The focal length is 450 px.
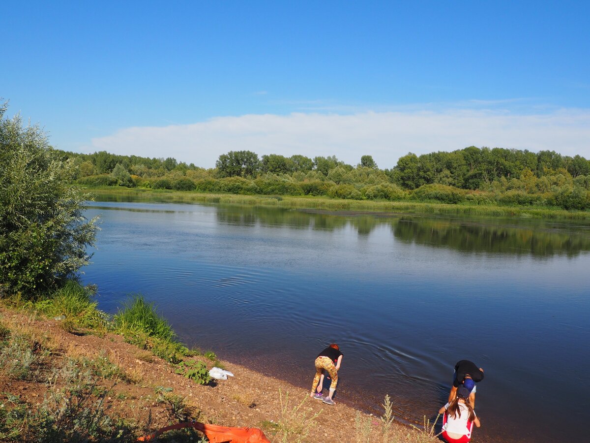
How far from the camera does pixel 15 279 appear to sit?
11.7 metres

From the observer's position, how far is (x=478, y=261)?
28125mm

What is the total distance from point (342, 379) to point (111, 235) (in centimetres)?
2498

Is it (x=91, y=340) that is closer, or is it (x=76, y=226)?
(x=91, y=340)

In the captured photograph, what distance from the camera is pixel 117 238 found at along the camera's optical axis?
29594 millimetres

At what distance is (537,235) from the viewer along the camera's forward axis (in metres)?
45.2

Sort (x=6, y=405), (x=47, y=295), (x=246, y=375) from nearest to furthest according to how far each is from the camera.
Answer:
(x=6, y=405) → (x=246, y=375) → (x=47, y=295)

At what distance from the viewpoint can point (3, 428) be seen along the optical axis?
15.0 ft

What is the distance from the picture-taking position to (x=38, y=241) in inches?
468

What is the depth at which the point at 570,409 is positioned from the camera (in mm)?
9820

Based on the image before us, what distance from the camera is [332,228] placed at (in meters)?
44.2

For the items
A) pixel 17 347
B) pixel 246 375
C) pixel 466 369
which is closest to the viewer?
pixel 17 347

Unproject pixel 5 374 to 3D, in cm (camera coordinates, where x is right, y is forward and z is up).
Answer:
(-381, 593, -201)

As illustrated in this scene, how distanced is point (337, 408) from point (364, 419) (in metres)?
1.03

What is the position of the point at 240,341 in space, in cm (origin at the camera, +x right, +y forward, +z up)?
(-150, 1245, -331)

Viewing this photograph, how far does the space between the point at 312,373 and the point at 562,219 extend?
234 feet

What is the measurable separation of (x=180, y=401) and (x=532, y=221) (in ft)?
217

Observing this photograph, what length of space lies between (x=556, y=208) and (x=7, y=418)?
288ft

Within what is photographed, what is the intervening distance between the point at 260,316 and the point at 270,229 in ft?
81.5

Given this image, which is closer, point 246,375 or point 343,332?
point 246,375

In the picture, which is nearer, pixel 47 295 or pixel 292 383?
pixel 292 383

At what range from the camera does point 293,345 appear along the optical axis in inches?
490

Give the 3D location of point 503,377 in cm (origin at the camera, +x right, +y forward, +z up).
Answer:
(519, 1123, -388)
